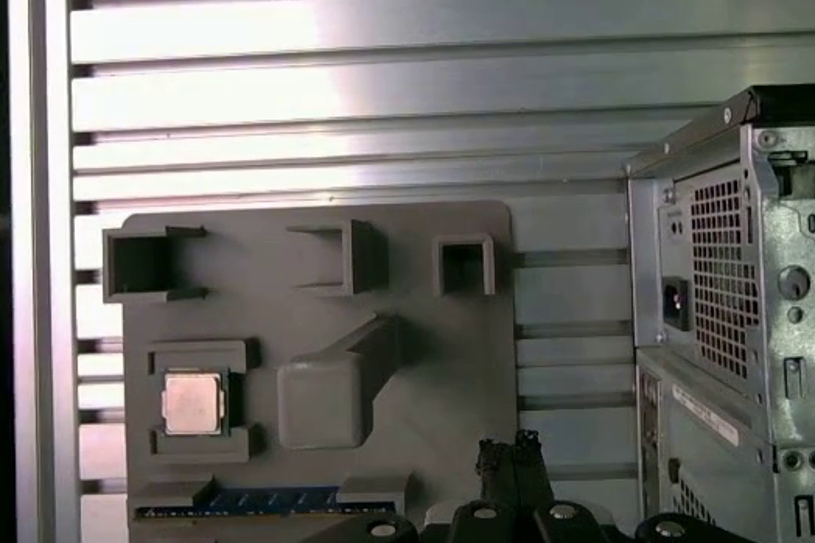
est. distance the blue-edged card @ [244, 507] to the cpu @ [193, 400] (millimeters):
63
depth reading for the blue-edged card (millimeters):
318
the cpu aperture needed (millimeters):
33
